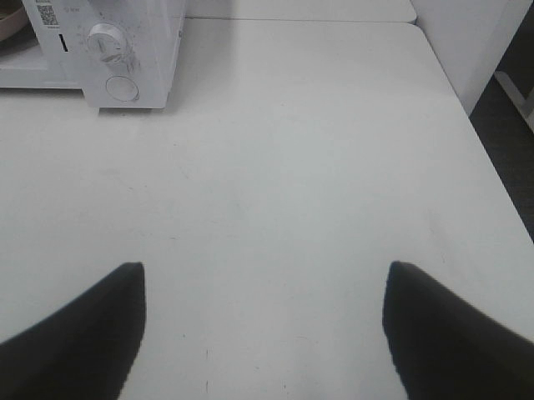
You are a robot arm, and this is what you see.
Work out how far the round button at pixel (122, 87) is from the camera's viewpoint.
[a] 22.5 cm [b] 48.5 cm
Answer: b
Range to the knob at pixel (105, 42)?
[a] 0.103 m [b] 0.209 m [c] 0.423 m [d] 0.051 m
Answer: c
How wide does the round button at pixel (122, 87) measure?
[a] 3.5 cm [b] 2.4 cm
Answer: a
